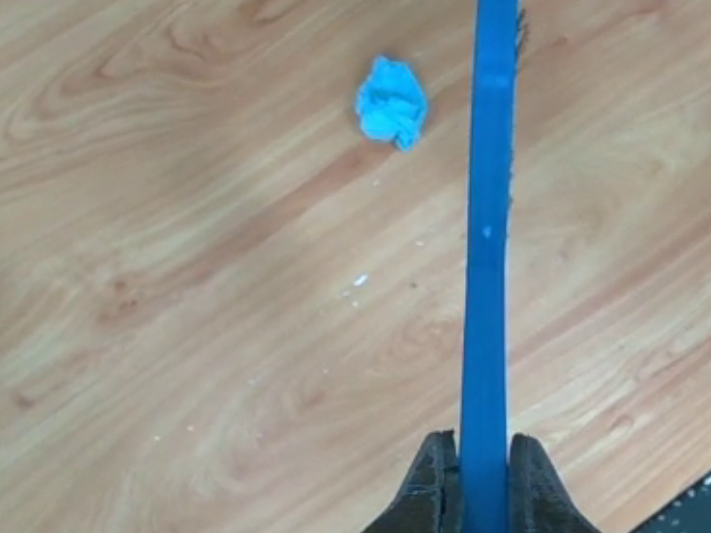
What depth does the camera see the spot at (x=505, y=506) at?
~11 centimetres
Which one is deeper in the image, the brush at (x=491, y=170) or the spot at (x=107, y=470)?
The spot at (x=107, y=470)
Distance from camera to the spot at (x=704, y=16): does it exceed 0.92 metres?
No
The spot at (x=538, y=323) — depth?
~47 centimetres
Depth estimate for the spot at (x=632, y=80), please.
~48 centimetres
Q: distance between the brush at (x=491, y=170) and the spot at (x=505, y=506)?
~7 centimetres
